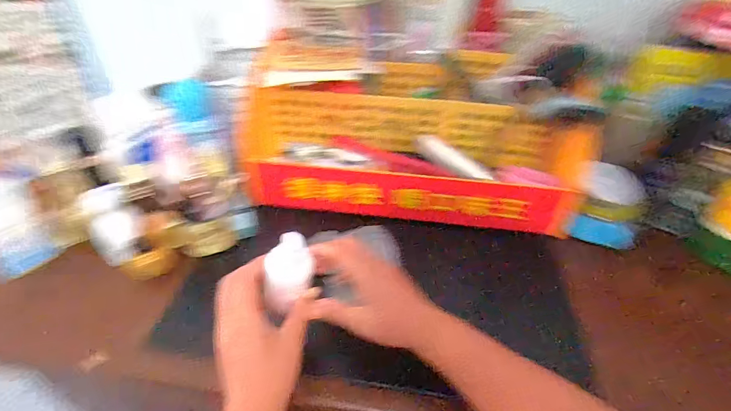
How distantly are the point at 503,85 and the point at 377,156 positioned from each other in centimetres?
22.6

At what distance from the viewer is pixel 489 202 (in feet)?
1.90

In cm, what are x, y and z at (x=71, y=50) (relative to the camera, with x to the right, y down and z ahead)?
(-65.0, -34.3, 84.4)

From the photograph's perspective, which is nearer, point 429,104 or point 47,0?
point 429,104

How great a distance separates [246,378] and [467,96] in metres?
0.51

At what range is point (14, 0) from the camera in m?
0.79

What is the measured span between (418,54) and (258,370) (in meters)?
0.51

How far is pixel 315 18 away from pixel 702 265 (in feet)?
2.23

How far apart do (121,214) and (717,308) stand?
83.1 cm

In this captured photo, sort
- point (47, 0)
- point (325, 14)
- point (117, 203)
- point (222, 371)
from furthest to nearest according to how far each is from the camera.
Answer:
point (47, 0), point (325, 14), point (117, 203), point (222, 371)

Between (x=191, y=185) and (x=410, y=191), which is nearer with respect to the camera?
(x=191, y=185)

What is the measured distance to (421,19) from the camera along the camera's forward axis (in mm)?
594

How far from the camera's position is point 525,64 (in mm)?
565

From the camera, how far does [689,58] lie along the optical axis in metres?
0.53

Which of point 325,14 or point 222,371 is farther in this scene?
point 325,14

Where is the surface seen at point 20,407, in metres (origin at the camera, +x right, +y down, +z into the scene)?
(-0.910, 0.532, 1.004)

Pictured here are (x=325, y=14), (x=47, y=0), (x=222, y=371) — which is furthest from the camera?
(x=47, y=0)

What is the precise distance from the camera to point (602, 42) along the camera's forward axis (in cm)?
68.4

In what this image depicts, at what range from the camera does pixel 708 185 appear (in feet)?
1.85

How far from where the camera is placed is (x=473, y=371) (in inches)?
15.20

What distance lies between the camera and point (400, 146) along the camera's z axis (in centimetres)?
64.8

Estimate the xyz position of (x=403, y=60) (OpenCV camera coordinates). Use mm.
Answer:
(63, -240, 631)

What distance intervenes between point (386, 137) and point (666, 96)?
0.41 m
